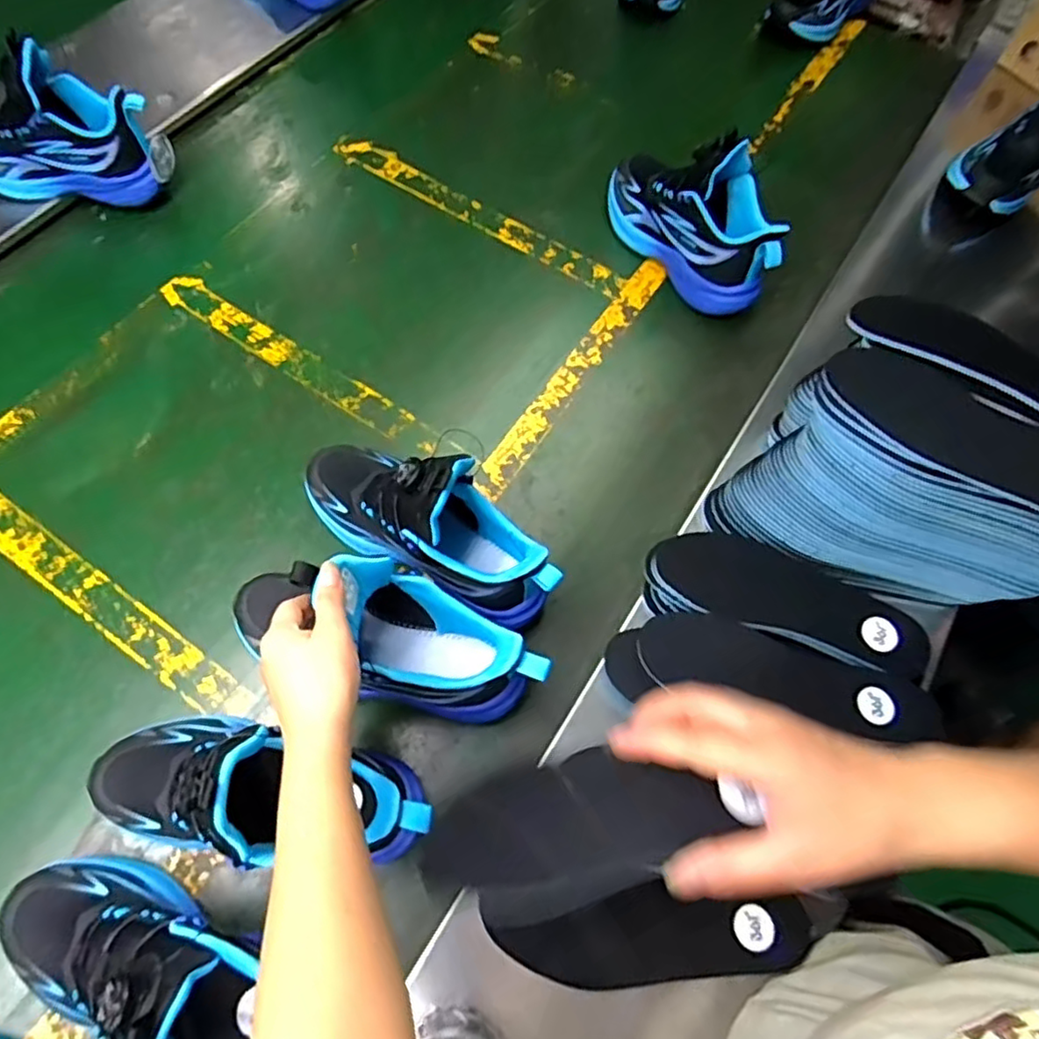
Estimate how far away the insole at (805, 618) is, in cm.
53.5
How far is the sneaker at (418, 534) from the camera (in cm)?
54.5
